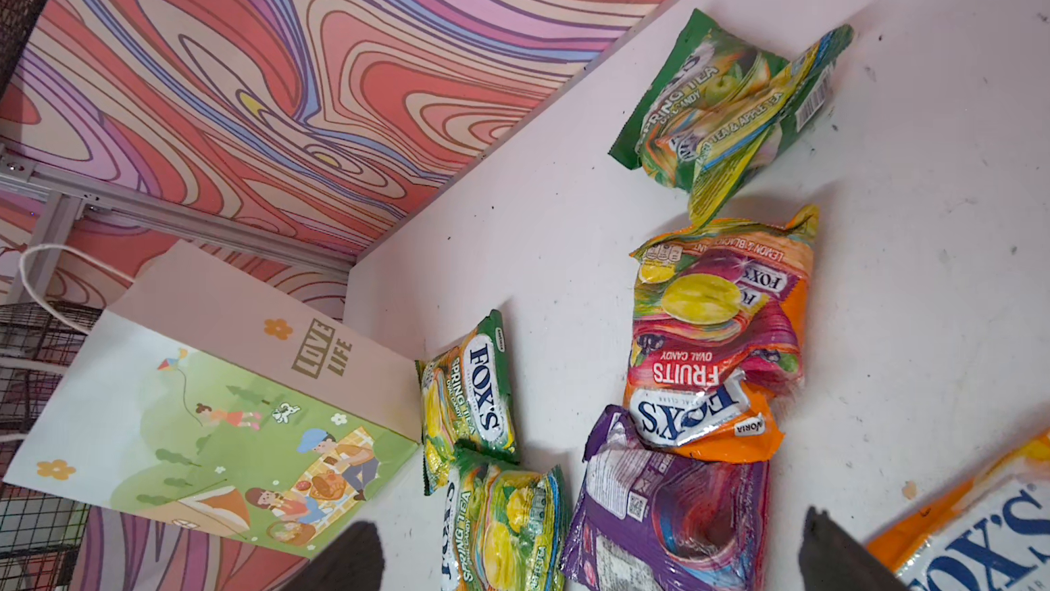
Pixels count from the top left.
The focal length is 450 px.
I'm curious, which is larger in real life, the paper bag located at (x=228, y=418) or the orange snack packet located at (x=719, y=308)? the paper bag
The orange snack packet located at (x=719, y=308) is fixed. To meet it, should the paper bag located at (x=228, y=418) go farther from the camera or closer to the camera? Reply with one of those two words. closer
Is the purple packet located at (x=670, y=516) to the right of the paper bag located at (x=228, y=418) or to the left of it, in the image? right
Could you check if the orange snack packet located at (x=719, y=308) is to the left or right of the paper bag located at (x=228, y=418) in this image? right
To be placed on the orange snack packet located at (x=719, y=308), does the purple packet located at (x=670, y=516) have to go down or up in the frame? up
